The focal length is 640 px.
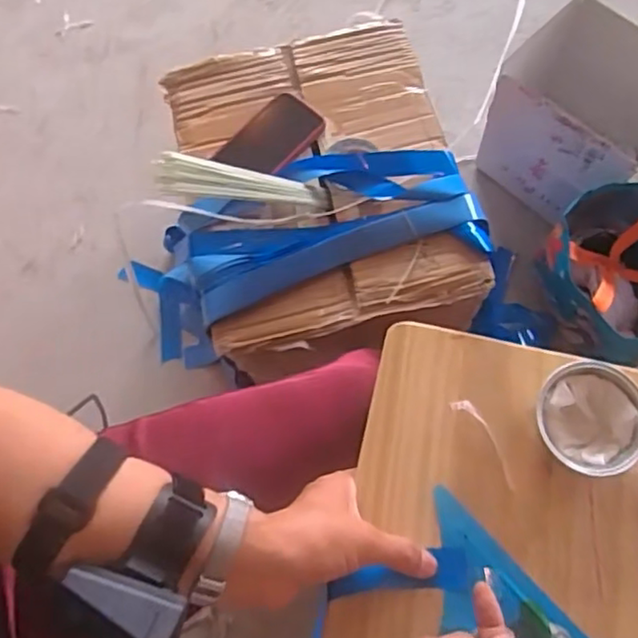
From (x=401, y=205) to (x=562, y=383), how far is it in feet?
1.213

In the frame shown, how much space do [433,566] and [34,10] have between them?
4.641 feet

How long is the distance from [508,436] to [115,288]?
0.856m

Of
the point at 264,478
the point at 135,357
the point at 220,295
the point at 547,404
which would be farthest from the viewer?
the point at 135,357

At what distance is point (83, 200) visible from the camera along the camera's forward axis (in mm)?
1207

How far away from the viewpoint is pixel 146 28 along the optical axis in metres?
1.348

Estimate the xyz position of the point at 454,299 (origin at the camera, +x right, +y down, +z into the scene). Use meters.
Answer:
(0.166, -0.025, 0.769)

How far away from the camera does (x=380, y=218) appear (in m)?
0.788

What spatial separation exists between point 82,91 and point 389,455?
1111mm

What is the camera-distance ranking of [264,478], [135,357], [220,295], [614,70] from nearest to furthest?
1. [264,478]
2. [220,295]
3. [614,70]
4. [135,357]

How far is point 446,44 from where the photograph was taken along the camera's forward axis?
126.3 cm

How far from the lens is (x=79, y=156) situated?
1.238 m

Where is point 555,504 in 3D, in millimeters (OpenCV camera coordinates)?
(180, 140, 490)

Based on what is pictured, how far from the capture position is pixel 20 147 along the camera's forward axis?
1.273 metres

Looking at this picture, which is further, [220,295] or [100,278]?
[100,278]

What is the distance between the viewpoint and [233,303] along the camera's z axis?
0.769 metres

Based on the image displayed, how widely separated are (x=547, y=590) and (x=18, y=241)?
1083 millimetres

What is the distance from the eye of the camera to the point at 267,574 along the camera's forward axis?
1.396ft

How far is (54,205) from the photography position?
121.5 centimetres

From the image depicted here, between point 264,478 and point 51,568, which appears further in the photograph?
point 264,478

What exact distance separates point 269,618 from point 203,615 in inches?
3.71

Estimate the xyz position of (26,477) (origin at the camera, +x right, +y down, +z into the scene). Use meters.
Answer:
(-0.159, 0.085, 0.383)

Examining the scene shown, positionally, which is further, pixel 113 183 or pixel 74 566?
pixel 113 183
